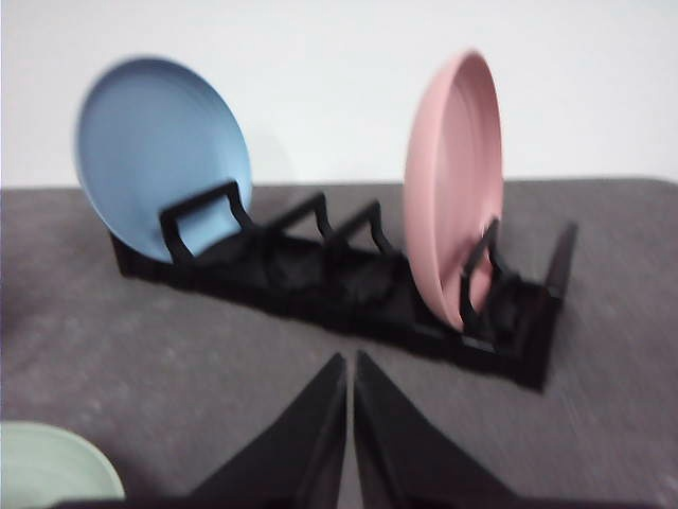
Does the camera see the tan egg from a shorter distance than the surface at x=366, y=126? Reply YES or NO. I'd need a view that shows the tan egg, and this one doesn't.
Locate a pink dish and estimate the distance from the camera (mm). x=457, y=180, 390 mm
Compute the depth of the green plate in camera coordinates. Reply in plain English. Close to 262 mm.
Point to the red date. I don't see a red date.
